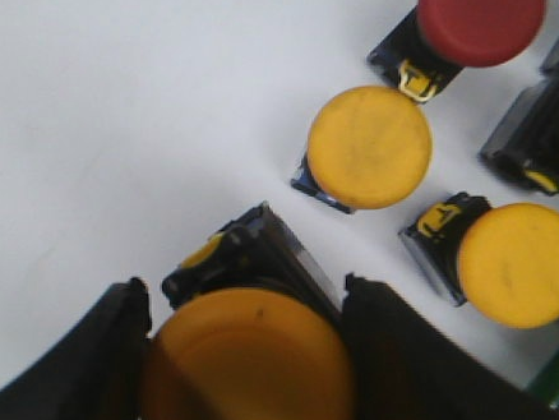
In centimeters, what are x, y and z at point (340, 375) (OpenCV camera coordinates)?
(1.0, 2.8, 10.7)

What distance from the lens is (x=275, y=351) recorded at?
0.105 metres

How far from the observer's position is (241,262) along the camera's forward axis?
139mm

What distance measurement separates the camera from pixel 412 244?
0.252m

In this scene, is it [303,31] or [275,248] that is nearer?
[275,248]

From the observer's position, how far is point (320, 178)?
19.4 cm

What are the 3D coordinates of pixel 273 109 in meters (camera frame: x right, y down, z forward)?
(-0.002, -0.043, 0.266)

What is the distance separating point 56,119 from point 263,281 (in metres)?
0.163

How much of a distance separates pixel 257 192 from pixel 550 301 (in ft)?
0.394

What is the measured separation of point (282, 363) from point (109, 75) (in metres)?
0.192

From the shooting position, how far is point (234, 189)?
266 millimetres

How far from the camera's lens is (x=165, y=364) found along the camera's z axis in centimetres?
10.6

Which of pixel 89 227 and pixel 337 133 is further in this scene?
pixel 89 227

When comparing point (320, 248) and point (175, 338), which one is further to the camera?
point (320, 248)

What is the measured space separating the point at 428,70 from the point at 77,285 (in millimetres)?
166

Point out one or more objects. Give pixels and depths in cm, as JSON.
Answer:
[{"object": "yellow button", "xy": [246, 402], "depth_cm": 10.4}]

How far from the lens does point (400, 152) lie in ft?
0.635

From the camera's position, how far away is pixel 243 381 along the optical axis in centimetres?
10.4
